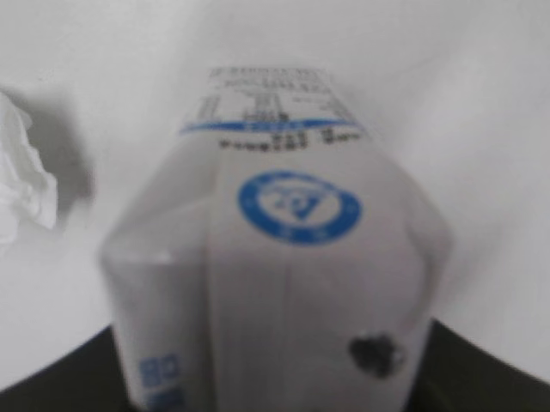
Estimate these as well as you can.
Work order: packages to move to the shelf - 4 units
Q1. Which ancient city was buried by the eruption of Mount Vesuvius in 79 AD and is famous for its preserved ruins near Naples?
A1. Pompeii

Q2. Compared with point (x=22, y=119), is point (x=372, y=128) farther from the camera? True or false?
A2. true

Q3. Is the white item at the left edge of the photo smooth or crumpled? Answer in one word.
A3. Crumpled

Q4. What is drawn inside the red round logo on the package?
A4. The round logo is blue, not red.

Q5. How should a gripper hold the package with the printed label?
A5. Grip it gently but firmly by its sides so that it isn't crushed or dropped.

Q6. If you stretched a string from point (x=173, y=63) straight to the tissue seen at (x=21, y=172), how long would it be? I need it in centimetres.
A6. ~5.2 cm

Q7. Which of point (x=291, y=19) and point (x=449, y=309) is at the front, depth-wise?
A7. point (x=291, y=19)

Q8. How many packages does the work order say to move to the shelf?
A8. The work order says to move 4 units.

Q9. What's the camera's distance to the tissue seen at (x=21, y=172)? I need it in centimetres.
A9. ~11.6 cm

